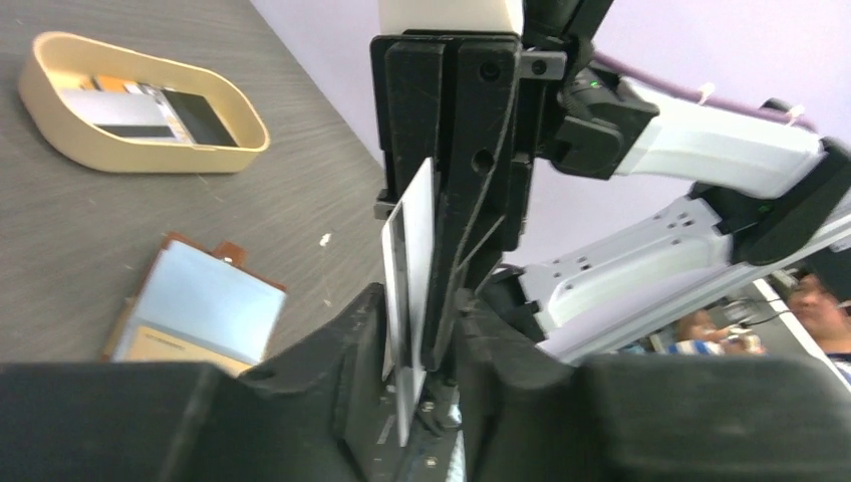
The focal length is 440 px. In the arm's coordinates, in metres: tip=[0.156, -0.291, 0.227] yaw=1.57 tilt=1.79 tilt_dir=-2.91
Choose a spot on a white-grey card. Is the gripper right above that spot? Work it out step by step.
White-grey card: at (408, 226)
Spot straight below the gripper: (418, 295)
Gap right in the picture: about -0.023 m
Gap up in the picture: about -0.003 m
Picture right, in the arm's axes = (cos(yaw), sin(yaw)) = (cos(1.57), sin(1.57)) = (0.001, 1.000)
Picture up, in the arm's axes = (-sin(yaw), cos(yaw)) = (-1.000, 0.001)
Move = gap right * picture right + gap up * picture up = -0.023 * (0.001, 1.000) + (-0.003) * (-1.000, 0.001) = (0.003, -0.023) m
New position = tip + move = (0.156, -0.291) + (0.003, -0.023) = (0.159, -0.314) m
Distance to move = sqrt(0.003^2 + (-0.023)^2) = 0.023 m
Lined up (within 0.02 m)? 0.023 >= 0.02, so no
